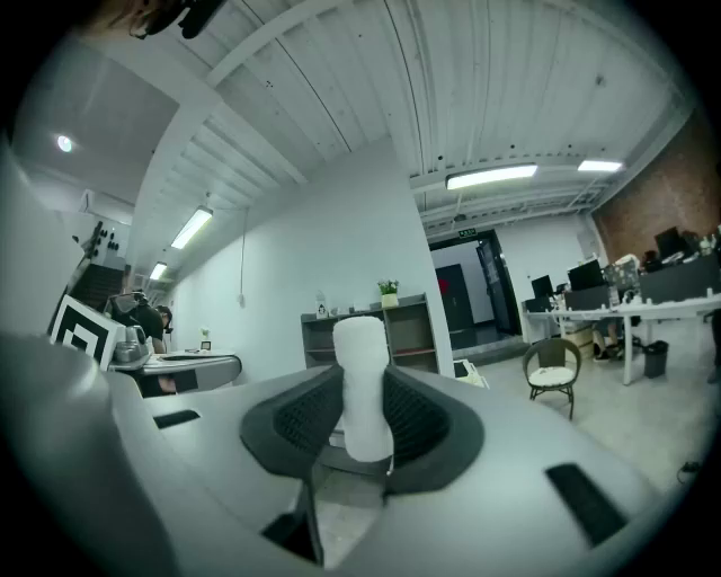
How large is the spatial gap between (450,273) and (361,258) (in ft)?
11.180

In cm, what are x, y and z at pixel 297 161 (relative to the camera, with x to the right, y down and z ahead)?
(-65.6, -126.9, 145.9)

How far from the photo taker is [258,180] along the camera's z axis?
5.456 ft

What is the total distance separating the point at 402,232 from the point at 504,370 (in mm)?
2825

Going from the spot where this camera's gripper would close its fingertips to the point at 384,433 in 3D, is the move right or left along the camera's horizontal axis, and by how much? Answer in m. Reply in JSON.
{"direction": "right", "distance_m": 0.023}

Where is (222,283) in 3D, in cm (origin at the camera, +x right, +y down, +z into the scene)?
(-186.2, -2.8, 190.3)

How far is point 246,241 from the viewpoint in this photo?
1836 millimetres

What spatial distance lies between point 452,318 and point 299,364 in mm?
3551

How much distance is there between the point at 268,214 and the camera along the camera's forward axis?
1757 mm

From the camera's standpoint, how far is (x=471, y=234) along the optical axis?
2.749m

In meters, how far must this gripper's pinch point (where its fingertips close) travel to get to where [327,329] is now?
1.180

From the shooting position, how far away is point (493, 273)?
131.57 inches

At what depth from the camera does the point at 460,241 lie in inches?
139.26

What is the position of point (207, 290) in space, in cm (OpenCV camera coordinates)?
(-234.1, 7.1, 206.7)

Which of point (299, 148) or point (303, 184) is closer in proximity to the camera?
point (299, 148)

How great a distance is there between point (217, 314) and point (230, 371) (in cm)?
247.5

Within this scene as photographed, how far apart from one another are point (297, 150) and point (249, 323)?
6.096 ft

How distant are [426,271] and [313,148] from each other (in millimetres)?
1622

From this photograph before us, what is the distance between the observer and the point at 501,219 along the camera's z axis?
280.6 centimetres

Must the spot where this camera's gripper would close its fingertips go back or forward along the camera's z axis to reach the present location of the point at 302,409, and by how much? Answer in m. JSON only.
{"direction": "back", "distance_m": 0.039}

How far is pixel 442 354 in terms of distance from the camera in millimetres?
941

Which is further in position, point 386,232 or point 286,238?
point 286,238

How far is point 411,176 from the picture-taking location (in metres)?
1.954

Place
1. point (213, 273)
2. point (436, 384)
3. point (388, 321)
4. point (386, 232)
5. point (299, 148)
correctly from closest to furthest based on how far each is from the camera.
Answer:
point (436, 384), point (388, 321), point (386, 232), point (299, 148), point (213, 273)

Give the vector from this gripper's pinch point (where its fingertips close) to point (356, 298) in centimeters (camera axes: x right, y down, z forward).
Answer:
(-3.2, 3.6, 108.9)

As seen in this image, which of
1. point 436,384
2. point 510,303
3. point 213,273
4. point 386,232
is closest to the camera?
point 436,384

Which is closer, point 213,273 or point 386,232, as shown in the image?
point 386,232
